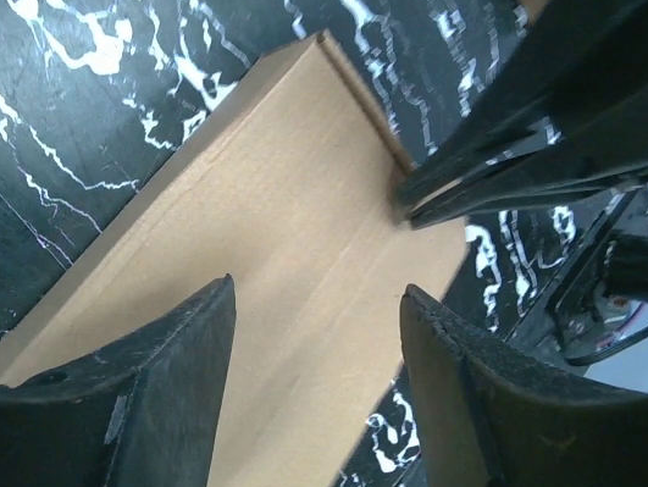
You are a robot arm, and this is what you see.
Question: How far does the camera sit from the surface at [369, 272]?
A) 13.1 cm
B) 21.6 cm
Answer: B

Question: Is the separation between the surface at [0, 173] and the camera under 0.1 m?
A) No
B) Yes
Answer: A

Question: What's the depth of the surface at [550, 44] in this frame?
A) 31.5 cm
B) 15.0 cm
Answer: B

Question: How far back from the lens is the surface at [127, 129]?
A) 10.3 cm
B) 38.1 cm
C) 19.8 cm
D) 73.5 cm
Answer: C

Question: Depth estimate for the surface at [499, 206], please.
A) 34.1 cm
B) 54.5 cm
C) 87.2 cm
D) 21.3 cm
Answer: D

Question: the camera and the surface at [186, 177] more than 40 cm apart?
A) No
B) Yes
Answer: A

